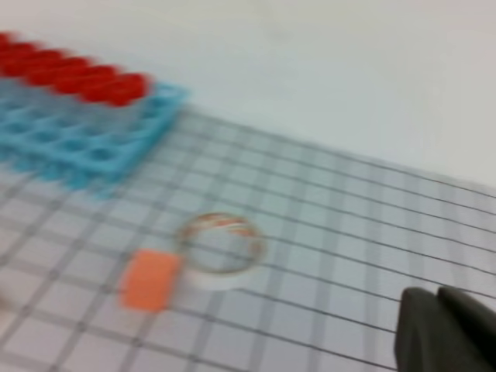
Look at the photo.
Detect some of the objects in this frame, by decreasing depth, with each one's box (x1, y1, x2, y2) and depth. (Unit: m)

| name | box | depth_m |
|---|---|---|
| blue test tube rack | [0, 84, 188, 198] | 0.477 |
| orange block | [121, 250, 181, 312] | 0.386 |

